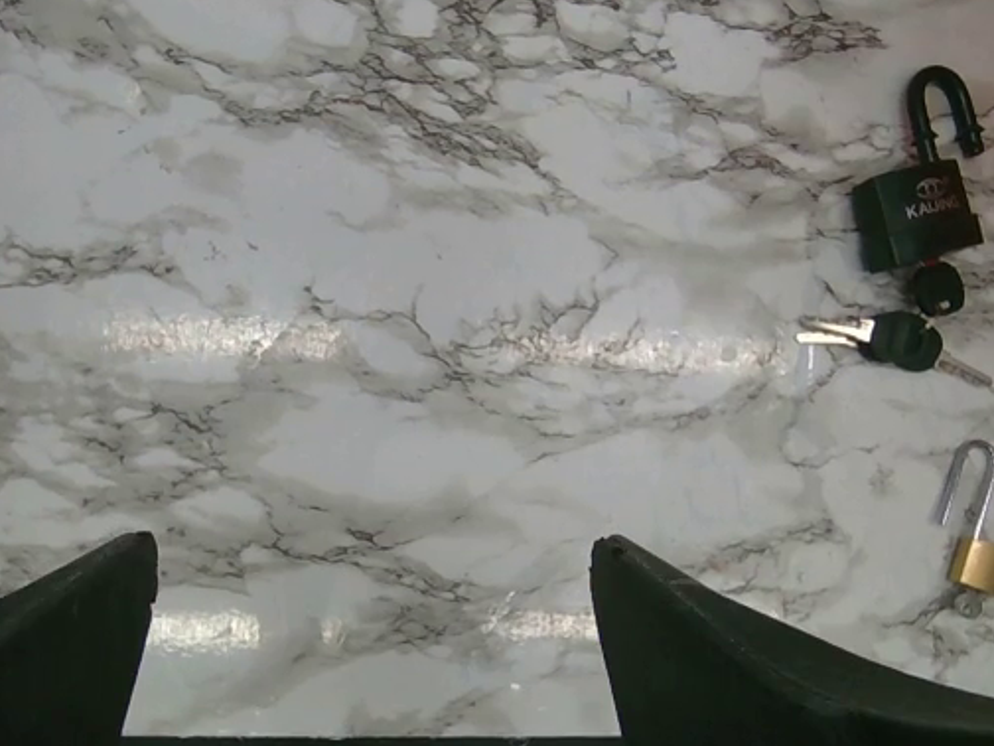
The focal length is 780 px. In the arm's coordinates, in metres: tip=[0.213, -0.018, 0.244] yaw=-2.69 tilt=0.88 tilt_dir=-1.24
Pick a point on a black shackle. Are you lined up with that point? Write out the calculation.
Black shackle: at (939, 75)
Where the gripper would land, going straight down: (320, 488)
Error right in the picture ≈ 0.329 m
Error up in the picture ≈ 0.218 m
Picture right, in the arm's axes = (cos(yaw), sin(yaw)) = (cos(-2.69), sin(-2.69)) = (-0.900, -0.436)
Picture up, in the arm's axes = (-sin(yaw), cos(yaw)) = (0.436, -0.900)
Move = error right × picture right + error up × picture up = 0.329 × (-0.900, -0.436) + 0.218 × (0.436, -0.900) = (-0.201, -0.340) m
New position = tip + move = (0.213, -0.018) + (-0.201, -0.340) = (0.012, -0.358) m
Length of the move = √((-0.201)² + (-0.340)²) = 0.395 m
Lined up (within 0.02 m)? 0.395 ≥ 0.02, so no
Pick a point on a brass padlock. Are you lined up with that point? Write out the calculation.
Brass padlock: at (983, 563)
Where the gripper would land, going straight down: (320, 488)
Error right in the picture ≈ 0.357 m
Error up in the picture ≈ -0.044 m
Picture right, in the arm's axes = (cos(yaw), sin(yaw)) = (cos(-2.69), sin(-2.69)) = (-0.900, -0.436)
Picture up, in the arm's axes = (-sin(yaw), cos(yaw)) = (0.436, -0.900)
Move = error right × picture right + error up × picture up = 0.357 × (-0.900, -0.436) + (-0.044) × (0.436, -0.900) = (-0.340, -0.116) m
New position = tip + move = (0.213, -0.018) + (-0.340, -0.116) = (-0.127, -0.134) m
Length of the move = √((-0.340)² + (-0.116)²) = 0.359 m
Lined up (within 0.02 m)? 0.359 ≥ 0.02, so no
